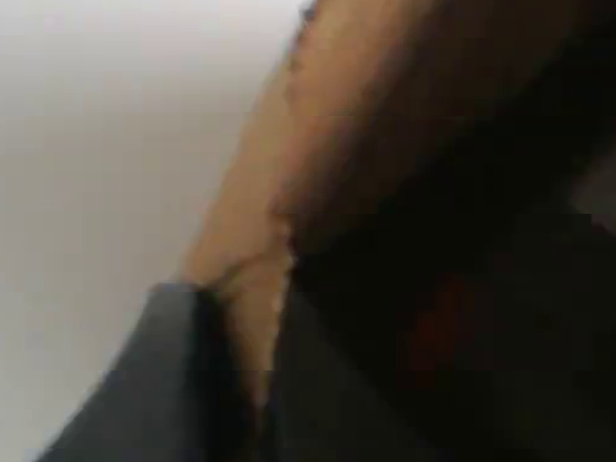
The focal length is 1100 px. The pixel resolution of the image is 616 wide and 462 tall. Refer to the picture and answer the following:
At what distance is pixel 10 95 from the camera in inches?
12.49

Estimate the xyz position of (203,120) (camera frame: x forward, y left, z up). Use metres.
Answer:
(0.339, 0.032, 0.034)

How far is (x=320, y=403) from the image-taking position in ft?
0.302

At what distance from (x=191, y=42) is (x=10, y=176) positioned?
0.069 meters

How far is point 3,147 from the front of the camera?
0.319m

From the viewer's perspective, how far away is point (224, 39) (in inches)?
13.30

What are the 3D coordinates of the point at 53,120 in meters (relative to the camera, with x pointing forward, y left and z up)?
(0.323, 0.076, 0.033)

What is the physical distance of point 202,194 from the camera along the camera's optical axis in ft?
1.123

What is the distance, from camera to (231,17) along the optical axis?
33.7cm

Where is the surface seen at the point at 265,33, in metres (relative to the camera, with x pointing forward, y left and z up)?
(0.342, 0.013, 0.062)

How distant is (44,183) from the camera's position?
12.79 inches

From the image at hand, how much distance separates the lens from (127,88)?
12.96 inches

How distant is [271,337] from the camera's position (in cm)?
10.3
